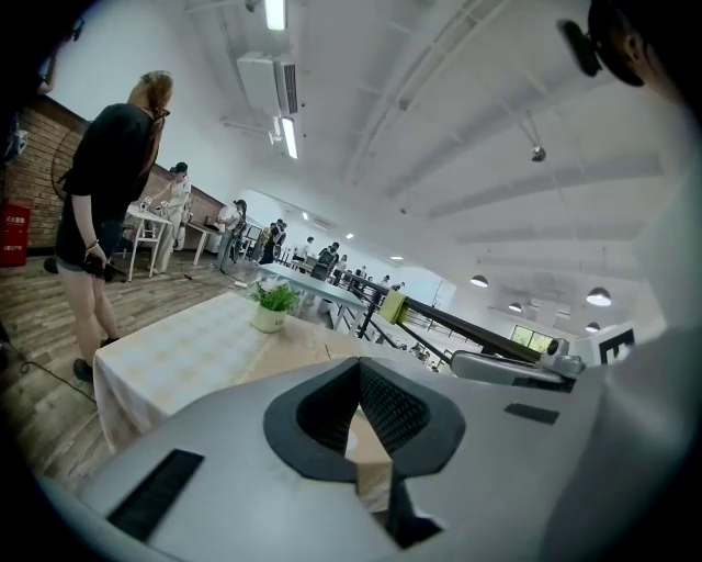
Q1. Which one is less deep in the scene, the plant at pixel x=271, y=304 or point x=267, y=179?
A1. plant at pixel x=271, y=304

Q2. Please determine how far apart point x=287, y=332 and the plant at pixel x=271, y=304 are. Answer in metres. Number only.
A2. 0.122

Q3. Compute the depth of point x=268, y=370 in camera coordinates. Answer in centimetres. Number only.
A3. 32.3

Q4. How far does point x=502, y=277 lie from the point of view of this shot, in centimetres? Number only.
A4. 419.3

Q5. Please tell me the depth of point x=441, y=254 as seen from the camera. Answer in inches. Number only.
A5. 169.7

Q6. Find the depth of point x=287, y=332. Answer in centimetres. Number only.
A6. 52.9

